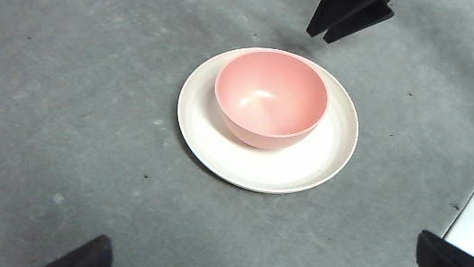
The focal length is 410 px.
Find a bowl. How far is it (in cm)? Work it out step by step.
Pixel: (272, 97)
Edge pixels: (224, 120), (318, 73)
Size in pixels = √((318 − 224)² + (120 − 73)²) = 105 px
Physical size ≈ 11.8 cm
Depth = focal length × physical size ÷ size in pixels = 410 × 11.8 ÷ 105 = 46.1 cm
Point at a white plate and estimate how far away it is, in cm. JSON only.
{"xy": [300, 167], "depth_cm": 44.1}
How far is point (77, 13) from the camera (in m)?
0.530
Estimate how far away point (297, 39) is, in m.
0.569
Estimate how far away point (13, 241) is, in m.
0.359
